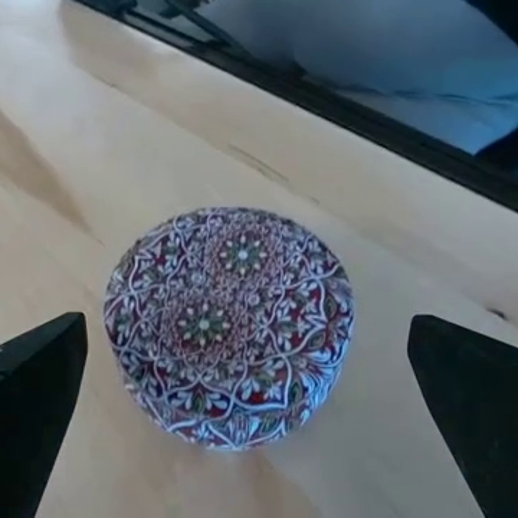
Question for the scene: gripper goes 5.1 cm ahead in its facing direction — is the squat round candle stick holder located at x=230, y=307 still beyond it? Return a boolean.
false

